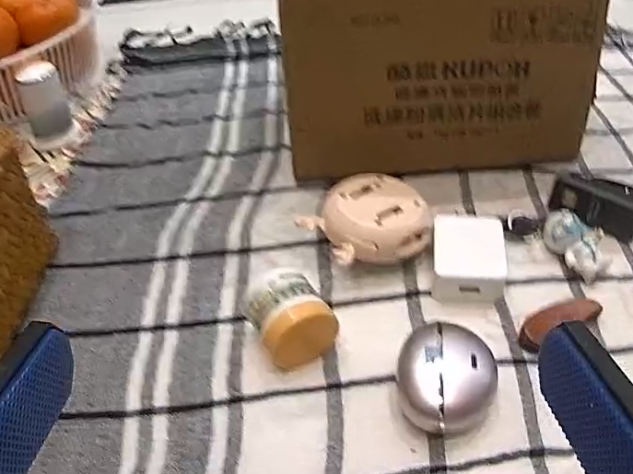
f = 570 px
**For a two-finger grasp, how wide is the beige round gadget?
[A] 0.125 m
[B] 0.066 m**
B

**Do you know how wide the small jar located at column 293, row 318 is?
[A] 0.024 m
[B] 0.056 m
[C] 0.036 m**
C

**between the cardboard box and the small jar located at column 293, row 318 which is further from camera
[A] the cardboard box
[B] the small jar**
A

**Work out how far the white charger cube is from the camera's viewpoint.
[A] 0.086 m
[B] 0.333 m
[C] 0.656 m
[D] 0.169 m**
B

